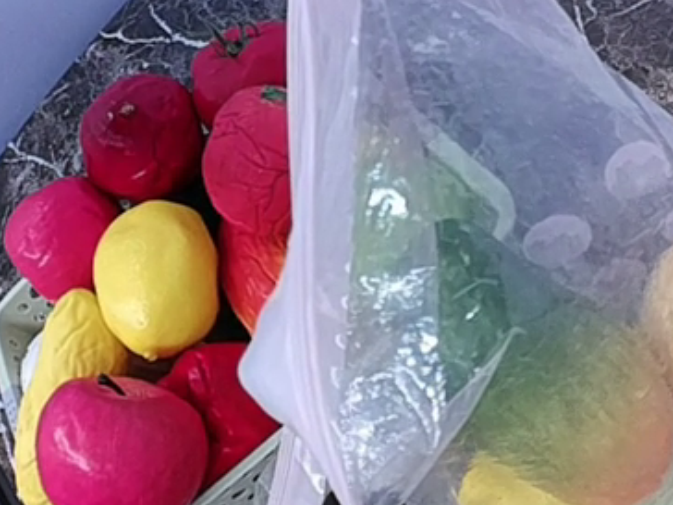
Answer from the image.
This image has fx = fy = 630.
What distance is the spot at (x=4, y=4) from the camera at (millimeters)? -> 593 mm.
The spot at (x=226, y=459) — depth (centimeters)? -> 27.5 cm.
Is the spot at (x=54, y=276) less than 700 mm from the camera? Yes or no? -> Yes.
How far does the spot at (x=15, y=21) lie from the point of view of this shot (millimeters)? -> 612 mm.
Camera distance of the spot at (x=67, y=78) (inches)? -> 25.2 in.
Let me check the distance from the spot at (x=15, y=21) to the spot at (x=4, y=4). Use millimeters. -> 24 mm.
